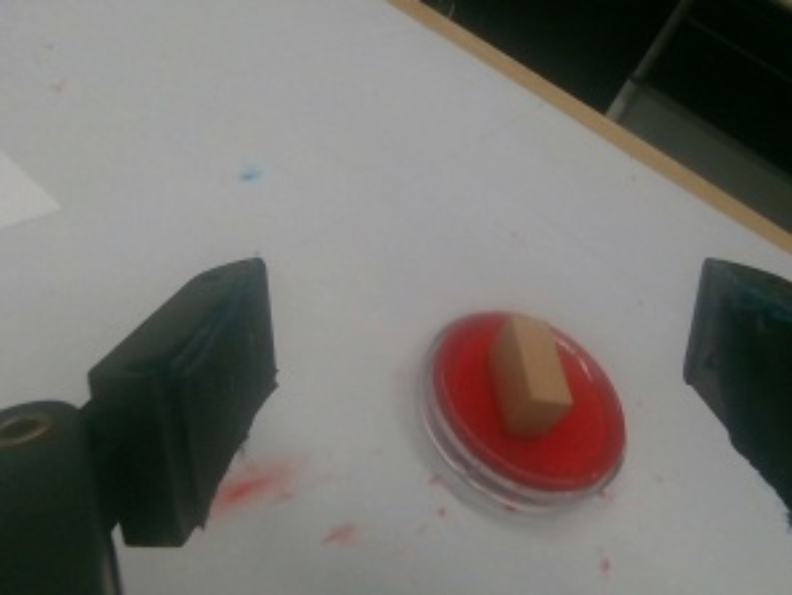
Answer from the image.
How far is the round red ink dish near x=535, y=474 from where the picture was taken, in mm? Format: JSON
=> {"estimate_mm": 185}
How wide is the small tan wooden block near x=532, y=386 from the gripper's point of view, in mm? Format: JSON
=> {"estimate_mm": 24}
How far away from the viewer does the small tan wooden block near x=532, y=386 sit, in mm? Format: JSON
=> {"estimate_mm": 182}
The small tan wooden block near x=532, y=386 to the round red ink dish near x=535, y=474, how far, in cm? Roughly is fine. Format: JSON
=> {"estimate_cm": 3}
